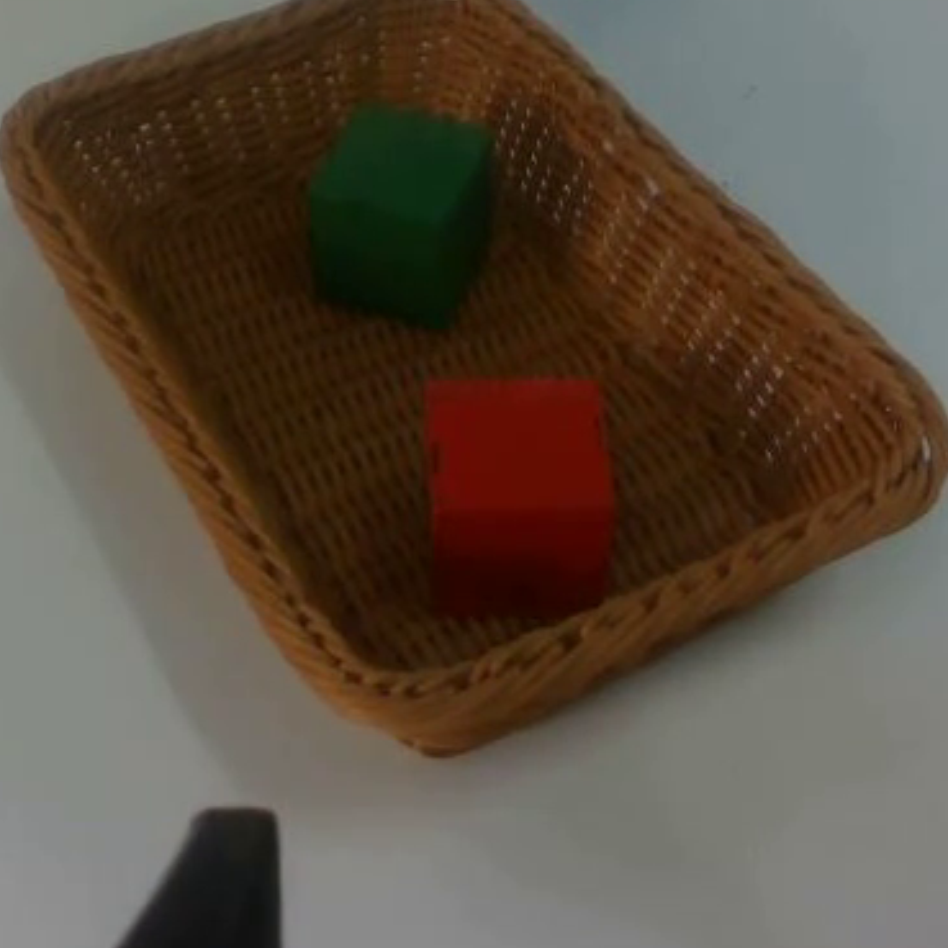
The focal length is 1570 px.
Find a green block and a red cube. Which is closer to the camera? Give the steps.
Green block: at (404, 183), depth ~ 50.9 cm
Red cube: at (520, 445), depth ~ 43.5 cm
Depths: 43.5 < 50.9
Closer to the camera: red cube
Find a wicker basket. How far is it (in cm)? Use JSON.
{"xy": [782, 440], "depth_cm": 47.6}
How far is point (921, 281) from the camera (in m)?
0.556
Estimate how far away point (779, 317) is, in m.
0.469
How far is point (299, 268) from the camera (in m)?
0.560
